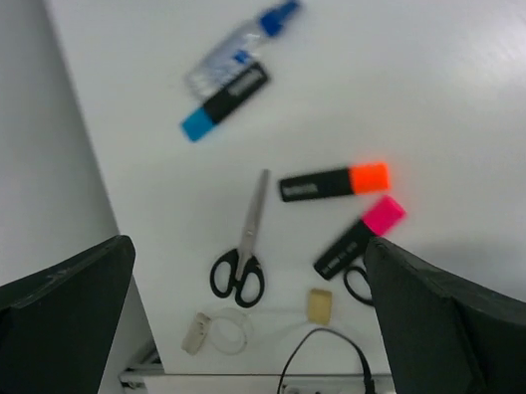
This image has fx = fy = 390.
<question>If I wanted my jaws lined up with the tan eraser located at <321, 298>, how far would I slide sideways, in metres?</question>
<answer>Close to 0.066 m to the right.</answer>
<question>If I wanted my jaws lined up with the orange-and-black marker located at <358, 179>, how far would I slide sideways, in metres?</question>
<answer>Close to 0.092 m to the right.</answer>
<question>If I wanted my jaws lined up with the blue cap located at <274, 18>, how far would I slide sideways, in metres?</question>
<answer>Close to 0.016 m to the right.</answer>
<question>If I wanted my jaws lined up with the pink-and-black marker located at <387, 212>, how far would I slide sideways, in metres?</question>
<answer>Close to 0.118 m to the right.</answer>
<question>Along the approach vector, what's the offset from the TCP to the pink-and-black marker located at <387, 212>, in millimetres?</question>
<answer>Something like 132 mm.</answer>
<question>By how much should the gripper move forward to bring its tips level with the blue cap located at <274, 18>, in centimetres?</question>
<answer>About 25.5 cm, forward only.</answer>
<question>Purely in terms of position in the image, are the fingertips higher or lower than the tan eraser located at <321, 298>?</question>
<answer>In the image, the fingertips appear higher than the tan eraser located at <321, 298>.</answer>
